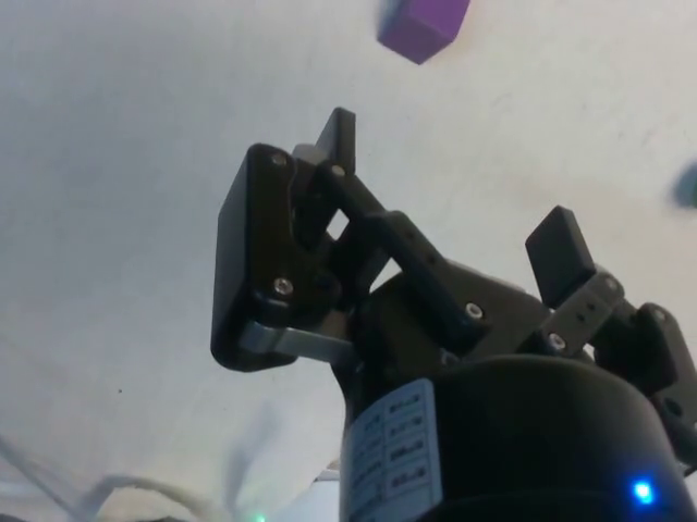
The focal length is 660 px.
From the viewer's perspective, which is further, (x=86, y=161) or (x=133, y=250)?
(x=133, y=250)

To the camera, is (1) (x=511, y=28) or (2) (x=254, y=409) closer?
(1) (x=511, y=28)

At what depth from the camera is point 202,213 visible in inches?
17.53

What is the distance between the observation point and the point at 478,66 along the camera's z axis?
0.384m

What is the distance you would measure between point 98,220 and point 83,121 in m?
0.073

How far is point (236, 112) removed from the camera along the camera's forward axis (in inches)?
15.69

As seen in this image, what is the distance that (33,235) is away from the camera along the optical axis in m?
0.454

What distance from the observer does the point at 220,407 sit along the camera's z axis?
57.4 cm

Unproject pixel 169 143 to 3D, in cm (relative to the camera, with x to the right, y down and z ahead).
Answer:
(-11.2, -8.0, 41.1)

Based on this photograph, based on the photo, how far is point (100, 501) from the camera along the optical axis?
2.146 ft

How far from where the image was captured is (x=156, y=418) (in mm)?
581

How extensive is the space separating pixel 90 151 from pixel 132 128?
3.2 centimetres

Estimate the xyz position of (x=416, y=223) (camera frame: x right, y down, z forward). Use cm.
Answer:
(4.5, -3.4, 45.4)

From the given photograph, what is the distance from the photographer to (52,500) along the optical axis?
0.654 m

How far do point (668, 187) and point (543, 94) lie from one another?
0.379 ft

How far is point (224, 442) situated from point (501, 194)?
0.340 meters

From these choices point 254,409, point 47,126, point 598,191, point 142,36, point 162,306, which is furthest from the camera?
point 254,409

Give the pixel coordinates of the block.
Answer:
(424, 24)
